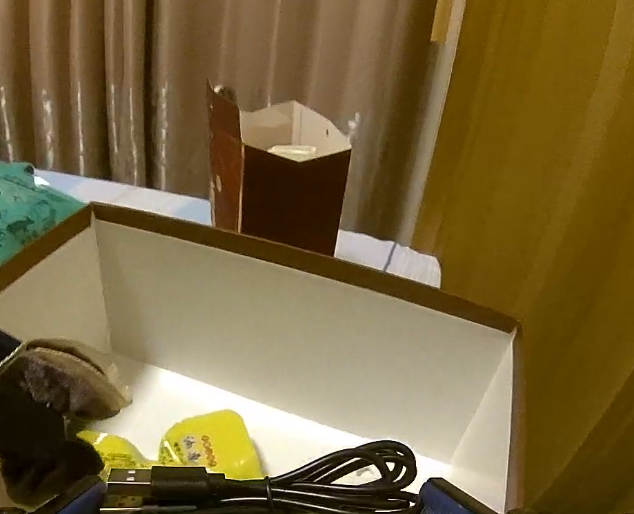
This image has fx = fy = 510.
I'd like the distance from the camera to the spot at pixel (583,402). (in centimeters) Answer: Its depth is about 55.1 cm.
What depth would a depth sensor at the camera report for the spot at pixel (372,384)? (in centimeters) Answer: About 28.1 cm.
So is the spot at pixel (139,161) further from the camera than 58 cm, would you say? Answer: Yep.
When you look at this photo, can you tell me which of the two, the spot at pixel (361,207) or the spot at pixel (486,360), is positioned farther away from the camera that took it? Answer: It's the spot at pixel (361,207).
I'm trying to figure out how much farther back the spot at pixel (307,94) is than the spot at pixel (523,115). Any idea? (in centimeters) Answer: 87.8 cm farther.
